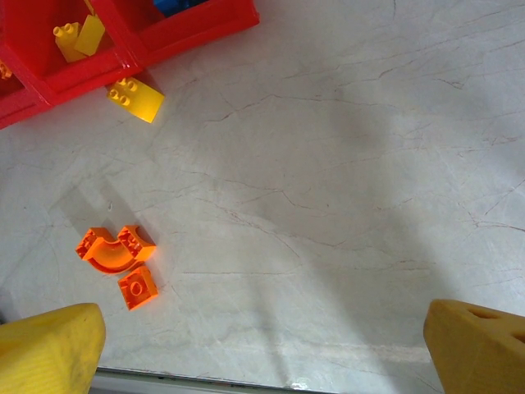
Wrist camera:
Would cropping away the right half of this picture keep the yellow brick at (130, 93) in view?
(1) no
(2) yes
(2) yes

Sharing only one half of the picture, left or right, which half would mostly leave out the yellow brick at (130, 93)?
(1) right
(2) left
(1) right

